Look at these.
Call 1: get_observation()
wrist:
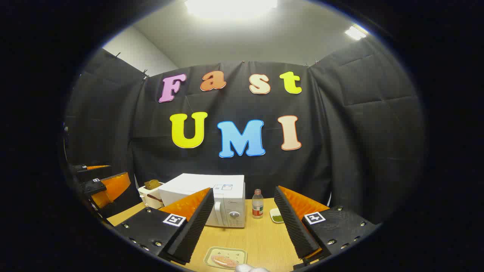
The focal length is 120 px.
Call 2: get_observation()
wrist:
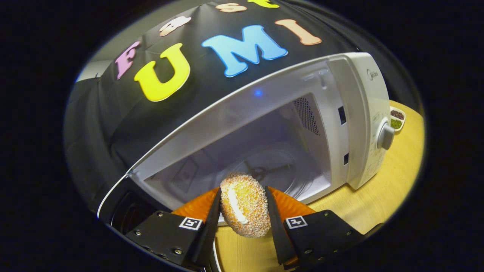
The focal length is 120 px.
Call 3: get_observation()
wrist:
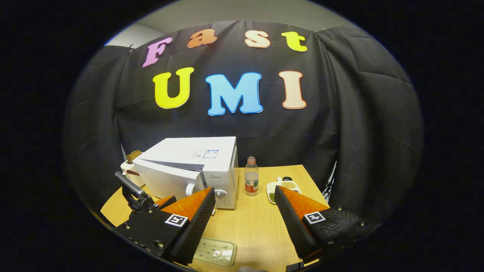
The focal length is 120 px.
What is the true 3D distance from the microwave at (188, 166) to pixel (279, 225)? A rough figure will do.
~0.41 meters
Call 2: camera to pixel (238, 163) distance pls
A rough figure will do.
~0.33 meters
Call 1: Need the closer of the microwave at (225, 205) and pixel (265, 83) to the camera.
the microwave at (225, 205)
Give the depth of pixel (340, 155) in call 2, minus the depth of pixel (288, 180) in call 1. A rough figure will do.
-0.72 meters
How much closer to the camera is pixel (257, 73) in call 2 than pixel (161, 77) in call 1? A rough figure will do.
0.48 meters
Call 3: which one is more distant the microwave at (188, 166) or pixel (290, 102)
pixel (290, 102)
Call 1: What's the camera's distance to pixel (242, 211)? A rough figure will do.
~0.41 meters
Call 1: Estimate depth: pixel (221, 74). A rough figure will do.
~0.95 meters
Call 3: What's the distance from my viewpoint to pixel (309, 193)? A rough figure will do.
~0.46 meters
